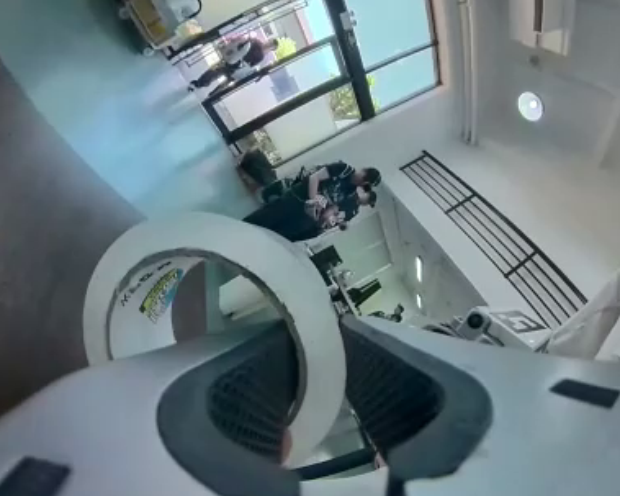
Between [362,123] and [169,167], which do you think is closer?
[169,167]

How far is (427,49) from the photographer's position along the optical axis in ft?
11.08

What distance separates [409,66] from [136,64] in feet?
14.27

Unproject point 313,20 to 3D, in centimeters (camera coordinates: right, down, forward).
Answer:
(3.7, -334.8, 269.5)

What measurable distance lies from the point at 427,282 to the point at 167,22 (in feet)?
19.36

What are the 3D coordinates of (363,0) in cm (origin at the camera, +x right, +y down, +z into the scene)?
(84.6, -375.0, 256.4)

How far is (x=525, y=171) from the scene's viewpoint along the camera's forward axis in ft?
11.35

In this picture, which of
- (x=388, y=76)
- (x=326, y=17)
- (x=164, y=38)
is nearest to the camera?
(x=164, y=38)

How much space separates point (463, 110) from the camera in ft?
13.58

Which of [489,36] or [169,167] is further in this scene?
[489,36]

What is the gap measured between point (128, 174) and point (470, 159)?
17.429 feet

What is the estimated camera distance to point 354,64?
3.27m

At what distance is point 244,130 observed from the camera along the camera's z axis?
3624 mm

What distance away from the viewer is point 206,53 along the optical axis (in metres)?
2.65

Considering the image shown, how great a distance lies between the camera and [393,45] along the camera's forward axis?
3205 millimetres

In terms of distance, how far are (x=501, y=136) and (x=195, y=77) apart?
5.83m

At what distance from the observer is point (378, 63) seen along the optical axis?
11.084 ft

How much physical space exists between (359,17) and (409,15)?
3.385 feet

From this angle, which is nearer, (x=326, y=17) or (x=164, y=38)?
(x=164, y=38)

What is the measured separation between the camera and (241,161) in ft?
11.92

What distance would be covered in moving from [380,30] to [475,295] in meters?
4.39

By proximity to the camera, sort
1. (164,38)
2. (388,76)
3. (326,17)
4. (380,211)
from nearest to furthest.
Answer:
(164,38), (326,17), (388,76), (380,211)

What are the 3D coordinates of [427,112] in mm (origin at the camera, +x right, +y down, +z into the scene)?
(2349, -2594, 4061)
